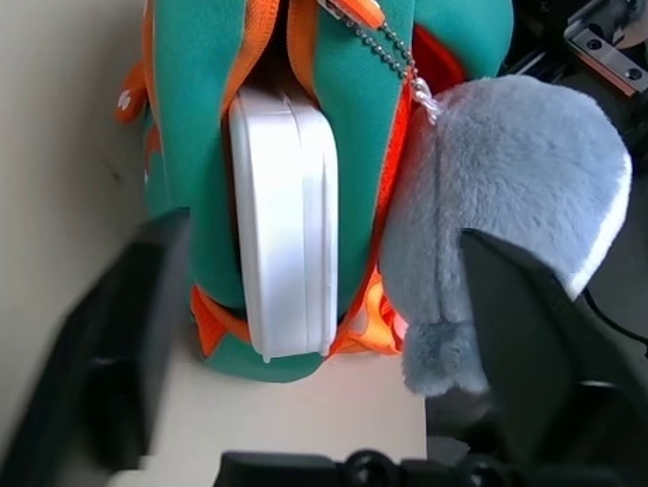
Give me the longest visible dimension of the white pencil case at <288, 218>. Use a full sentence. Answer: Tip to tip, the white pencil case at <288, 218> measures about 0.100 meters.
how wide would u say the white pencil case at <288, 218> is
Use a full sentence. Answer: The breadth of the white pencil case at <288, 218> is about 0.032 meters.
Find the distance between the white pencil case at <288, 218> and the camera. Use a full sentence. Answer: The camera is separated from the white pencil case at <288, 218> by 0.173 meters.
